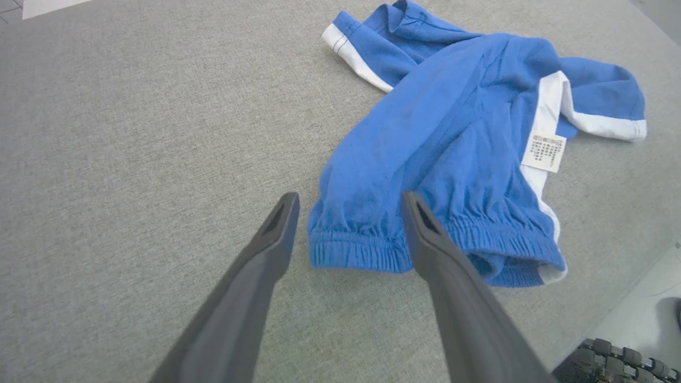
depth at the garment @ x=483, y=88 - 19 cm
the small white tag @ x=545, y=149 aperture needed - 3 cm
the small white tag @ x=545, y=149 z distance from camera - 18 cm
